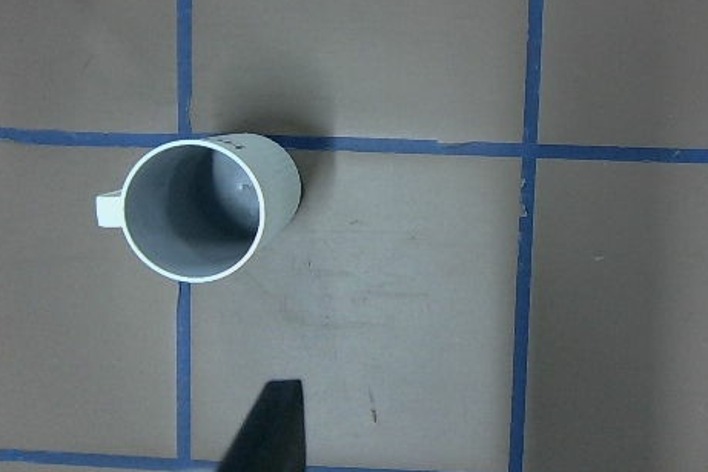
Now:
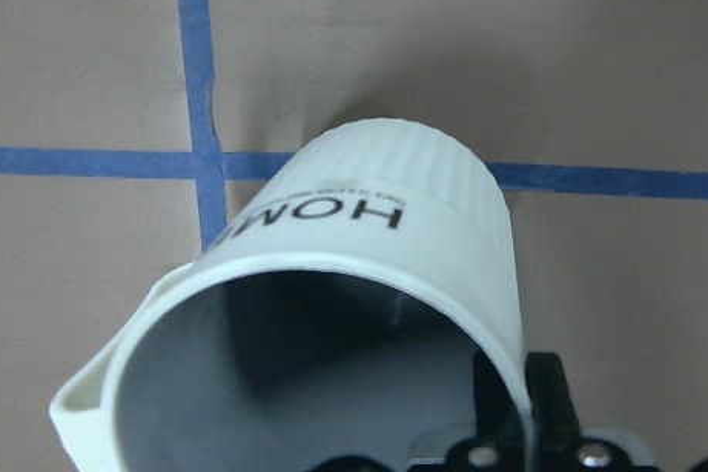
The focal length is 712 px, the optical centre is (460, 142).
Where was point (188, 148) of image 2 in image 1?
[176, 131]
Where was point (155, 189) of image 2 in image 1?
hidden
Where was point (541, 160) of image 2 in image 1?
[347, 135]
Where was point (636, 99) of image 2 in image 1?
[390, 104]
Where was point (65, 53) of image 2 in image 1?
[121, 85]
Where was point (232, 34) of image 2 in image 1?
[201, 75]
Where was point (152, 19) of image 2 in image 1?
[164, 69]
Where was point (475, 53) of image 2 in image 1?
[313, 83]
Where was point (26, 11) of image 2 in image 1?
[106, 66]
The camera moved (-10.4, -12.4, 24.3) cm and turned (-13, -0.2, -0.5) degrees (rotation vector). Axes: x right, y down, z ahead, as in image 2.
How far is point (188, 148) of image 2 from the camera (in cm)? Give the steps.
Match in image 1: (176, 131)
Lens distortion: small
Without the rotation = (176, 131) rotated by (13, 0.2, 0.5) degrees = (171, -36)
Parallax in y = -36 - 148 = -184 px
Pixels from centre = -36 - 142 = -178 px
Depth = (focal length · move down - pixels from centre · move ahead) / parallax = (712 · (-12.4) - (-178) · 24.3) / (-184) = (-8828.8 - (-4325.4)) / (-184) = -4503.4 / (-184) = 24.5 cm
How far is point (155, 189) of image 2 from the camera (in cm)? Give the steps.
Match in image 1: hidden, so can't triangulate
Estimated depth ≈ 24.9 cm
